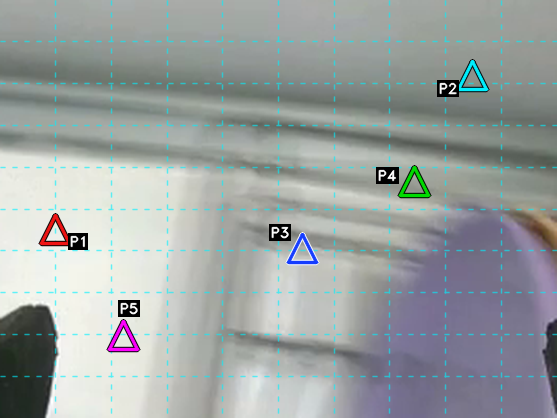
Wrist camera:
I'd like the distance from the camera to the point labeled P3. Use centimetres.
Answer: ~48.8 centimetres
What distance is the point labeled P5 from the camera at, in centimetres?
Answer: ~46.4 centimetres
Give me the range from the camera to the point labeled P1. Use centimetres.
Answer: ~49.0 centimetres
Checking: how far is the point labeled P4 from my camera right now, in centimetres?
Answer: ~50.7 centimetres
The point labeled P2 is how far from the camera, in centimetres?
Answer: ~49.9 centimetres
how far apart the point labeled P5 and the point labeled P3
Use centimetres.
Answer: ~11.4 centimetres
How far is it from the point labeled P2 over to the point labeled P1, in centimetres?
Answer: ~26.9 centimetres
